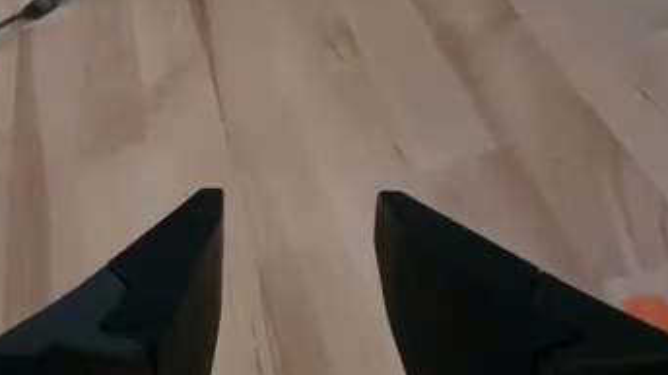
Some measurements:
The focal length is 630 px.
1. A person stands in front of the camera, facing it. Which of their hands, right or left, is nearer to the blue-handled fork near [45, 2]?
right
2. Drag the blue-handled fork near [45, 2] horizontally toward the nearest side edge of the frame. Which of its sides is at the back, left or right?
right
